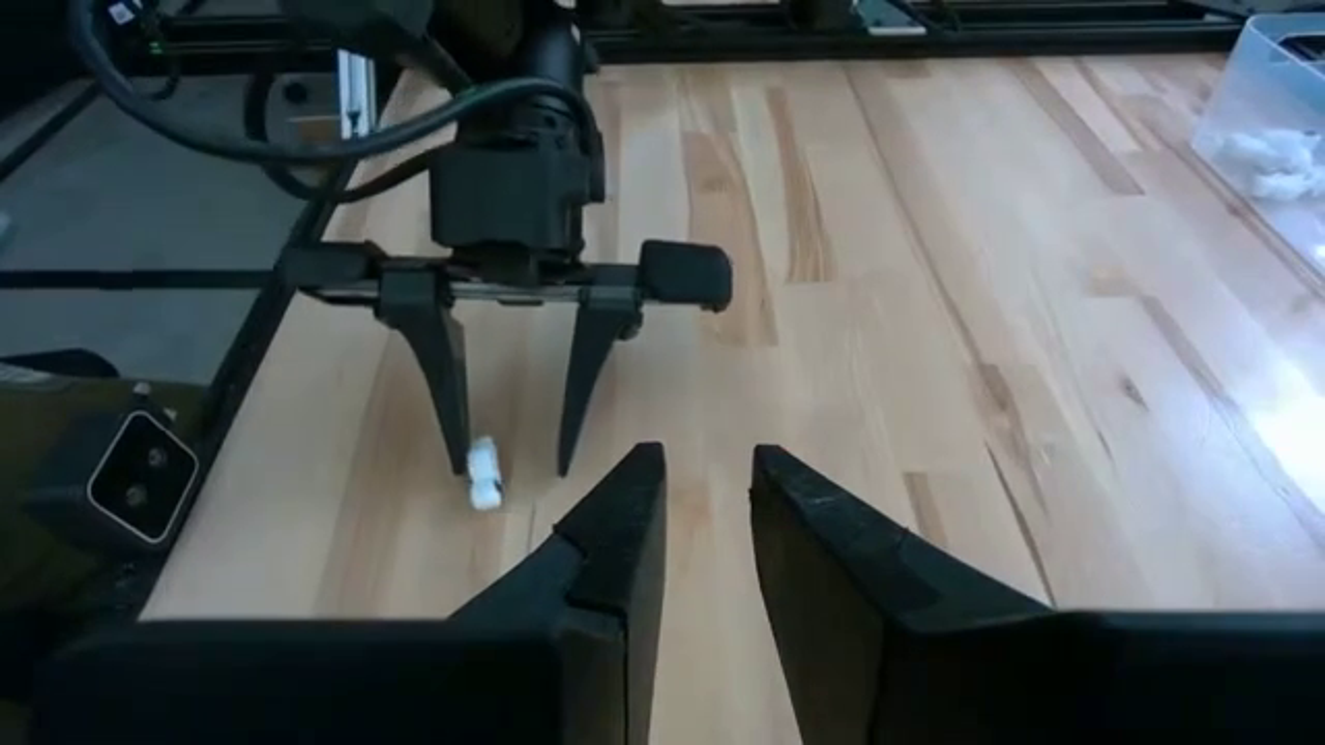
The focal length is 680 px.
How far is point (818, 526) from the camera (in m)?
0.077
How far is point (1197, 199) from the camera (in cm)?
43.8
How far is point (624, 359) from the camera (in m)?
0.351
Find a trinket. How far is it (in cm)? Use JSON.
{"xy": [483, 474], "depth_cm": 29.3}
